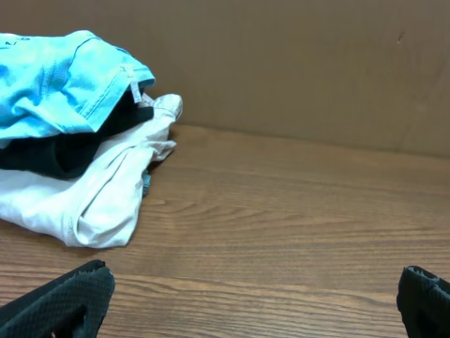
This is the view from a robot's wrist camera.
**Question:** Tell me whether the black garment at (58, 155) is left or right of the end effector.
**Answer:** left

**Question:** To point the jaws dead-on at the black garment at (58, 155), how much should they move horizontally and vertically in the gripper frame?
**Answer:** left by 20.3 centimetres; down by 5.1 centimetres

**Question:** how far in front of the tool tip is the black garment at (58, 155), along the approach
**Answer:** about 21.4 centimetres

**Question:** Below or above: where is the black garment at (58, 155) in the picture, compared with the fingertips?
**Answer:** above

